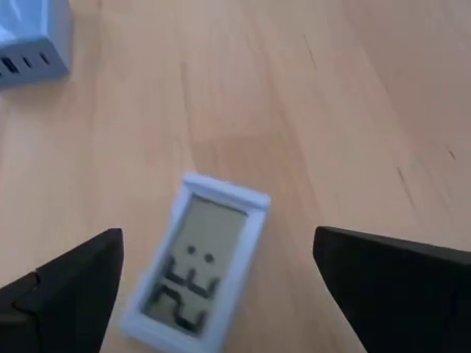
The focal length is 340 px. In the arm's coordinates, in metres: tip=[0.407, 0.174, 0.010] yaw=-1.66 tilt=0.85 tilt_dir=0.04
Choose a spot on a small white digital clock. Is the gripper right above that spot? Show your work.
Small white digital clock: pixel (192, 272)
Where the gripper would land: (226, 254)
Offset right in the image ≈ -0.012 m
Offset up in the image ≈ -0.006 m
Image right, in the arm's axes = (cos(yaw), sin(yaw)) = (cos(-1.66), sin(-1.66)) = (-0.089, -0.996)
Image up, in the arm's axes = (-sin(yaw), cos(yaw)) = (0.996, -0.089)
Move = offset right × image right + offset up × image up = -0.012 × (-0.089, -0.996) + (-0.006) × (0.996, -0.089) = (-0.005, 0.012) m
Target = tip + move = (0.407, 0.174) + (-0.005, 0.012) = (0.402, 0.186) m
Length of the move = √((-0.005)² + 0.012²) = 0.013 m
Lined up (within 0.02 m)? 0.013 < 0.02, so yes
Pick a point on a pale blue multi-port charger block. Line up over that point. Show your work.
Pale blue multi-port charger block: pixel (17, 42)
Where the gripper would land: (226, 254)
Offset right in the image ≈ -0.095 m
Offset up in the image ≈ 0.103 m
Image right, in the arm's axes = (cos(yaw), sin(yaw)) = (cos(-1.66), sin(-1.66)) = (-0.089, -0.996)
Image up, in the arm's axes = (-sin(yaw), cos(yaw)) = (0.996, -0.089)
Move = offset right × image right + offset up × image up = -0.095 × (-0.089, -0.996) + 0.103 × (0.996, -0.089) = (0.111, 0.085) m
Target = tip + move = (0.407, 0.174) + (0.111, 0.085) = (0.518, 0.259) m
Length of the move = √(0.111² + 0.085²) = 0.140 m
Lined up to begin with (within 0.02 m)? 0.140 ≥ 0.02, so no
